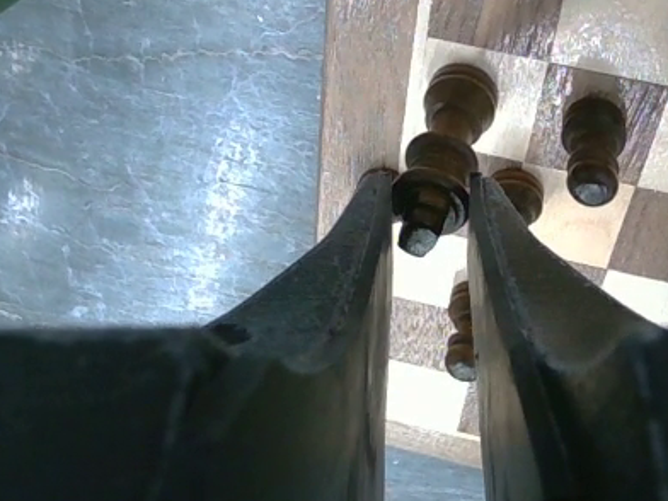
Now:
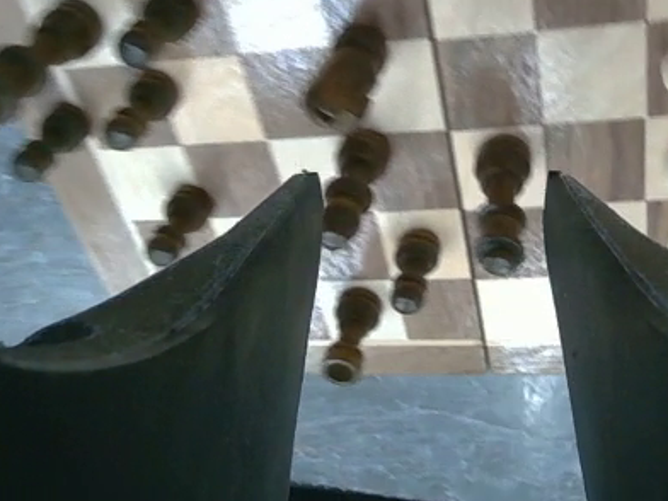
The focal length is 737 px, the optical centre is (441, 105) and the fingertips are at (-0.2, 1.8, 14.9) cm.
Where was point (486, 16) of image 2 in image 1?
out of view
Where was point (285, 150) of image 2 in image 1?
[620, 285]
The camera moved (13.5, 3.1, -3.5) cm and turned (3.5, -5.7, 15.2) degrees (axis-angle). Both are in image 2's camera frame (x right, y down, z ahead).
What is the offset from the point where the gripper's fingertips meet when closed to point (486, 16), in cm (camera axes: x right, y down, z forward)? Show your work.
Match in image 1: out of view, so can't triangulate
Depth: about 20.1 cm
Right of the camera = (x - centre x) * depth / focal length = (486 - 441) * 20.1 / 737 = 1.2 cm
Down from the camera = (y - centre y) * depth / focal length = (16 - 105) * 20.1 / 737 = -2.4 cm
Offset = (right, down, depth) - fingertips = (1.2, -2.4, 20.1) - (-0.2, 1.8, 14.9) = (1.4, -4.2, 5.2) cm
Between the fingers? no
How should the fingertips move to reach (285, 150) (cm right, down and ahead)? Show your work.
Match in image 1: (620, 285)
Lens distortion: small
With the camera's turn undone = (620, 285) rotated by (-3.5, 5.7, -15.2) degrees = (752, 274)
Disparity in x = 752 - 285 = 467 px
Pixels from centre = 752 - 441 = 311 px
Depth = (focal length * move right - pixels from centre * move ahead) / disparity = (737 * 13.5 - 311 * (-3.5)) / 467 = (9949.5 - (-1088.5)) / 467 = 11038 / 467 = 23.6 cm
Right of the camera = (x - centre x) * depth / focal length = (285 - 441) * 23.6 / 737 = -5.0 cm
Down from the camera = (y - centre y) * depth / focal length = (150 - 105) * 23.6 / 737 = 1.4 cm
Offset = (right, down, depth) - fingertips = (-5.0, 1.4, 23.6) - (-0.2, 1.8, 14.9) = (-4.8, -0.4, 8.7) cm
Between the fingers? no
